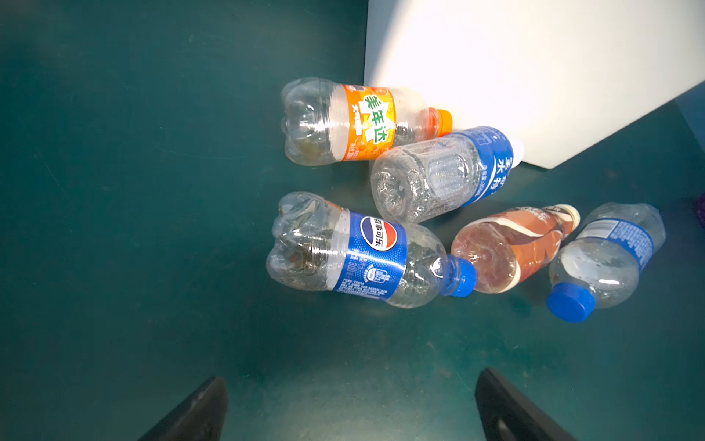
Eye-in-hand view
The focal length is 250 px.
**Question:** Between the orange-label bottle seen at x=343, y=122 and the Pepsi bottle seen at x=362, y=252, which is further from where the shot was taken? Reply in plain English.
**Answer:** Farther: the orange-label bottle

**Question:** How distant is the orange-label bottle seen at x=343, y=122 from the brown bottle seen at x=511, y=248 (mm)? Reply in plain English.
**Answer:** Around 152 millimetres.

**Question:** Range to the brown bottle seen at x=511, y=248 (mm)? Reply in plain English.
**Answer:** Depth: 182 millimetres.

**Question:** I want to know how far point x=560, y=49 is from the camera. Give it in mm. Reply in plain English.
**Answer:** About 178 millimetres.

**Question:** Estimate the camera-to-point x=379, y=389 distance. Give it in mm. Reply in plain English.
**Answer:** I'd estimate 186 millimetres.

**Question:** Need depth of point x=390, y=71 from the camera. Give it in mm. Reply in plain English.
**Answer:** Somewhere near 205 millimetres.

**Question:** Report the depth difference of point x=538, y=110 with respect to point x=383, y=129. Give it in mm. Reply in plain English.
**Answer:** Something like 35 millimetres.

